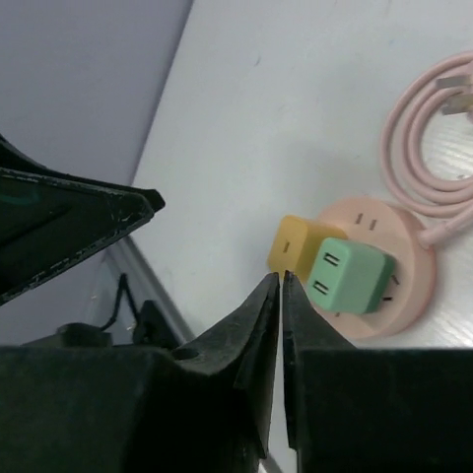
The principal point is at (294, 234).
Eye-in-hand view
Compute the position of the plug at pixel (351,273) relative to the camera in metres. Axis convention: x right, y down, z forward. (0.032, 0.022, 0.223)
